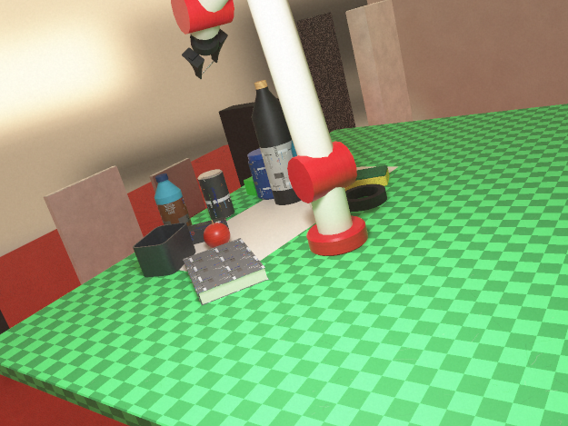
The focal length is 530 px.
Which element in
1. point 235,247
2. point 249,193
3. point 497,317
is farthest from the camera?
point 249,193

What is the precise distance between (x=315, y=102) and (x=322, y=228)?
0.780ft

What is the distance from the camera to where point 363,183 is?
1302 millimetres

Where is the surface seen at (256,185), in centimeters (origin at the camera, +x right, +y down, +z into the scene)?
(-7.4, -7.4, 143.0)

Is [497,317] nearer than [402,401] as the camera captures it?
No

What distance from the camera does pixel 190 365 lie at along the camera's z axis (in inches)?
30.65

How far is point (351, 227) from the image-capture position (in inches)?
39.99

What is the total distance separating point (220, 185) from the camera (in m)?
1.343

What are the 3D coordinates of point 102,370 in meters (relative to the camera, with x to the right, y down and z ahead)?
(-0.285, 0.247, 0.830)

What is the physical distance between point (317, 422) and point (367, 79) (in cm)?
192.2

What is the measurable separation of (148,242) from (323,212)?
0.423 m

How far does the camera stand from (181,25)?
3.513 feet

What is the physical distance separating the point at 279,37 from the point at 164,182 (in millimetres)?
525

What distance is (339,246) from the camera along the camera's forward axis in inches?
38.86

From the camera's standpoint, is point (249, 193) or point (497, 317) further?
point (249, 193)

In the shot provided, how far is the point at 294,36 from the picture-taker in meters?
0.927

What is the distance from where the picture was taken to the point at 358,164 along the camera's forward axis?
1523 mm

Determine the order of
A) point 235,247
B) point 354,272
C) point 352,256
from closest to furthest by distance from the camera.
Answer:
point 354,272 < point 352,256 < point 235,247

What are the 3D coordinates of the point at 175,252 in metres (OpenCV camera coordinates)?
(-0.231, 0.083, 1.129)

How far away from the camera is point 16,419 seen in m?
2.472

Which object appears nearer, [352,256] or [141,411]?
[141,411]

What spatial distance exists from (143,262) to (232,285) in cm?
26.5

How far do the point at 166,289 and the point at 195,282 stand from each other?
0.324 ft
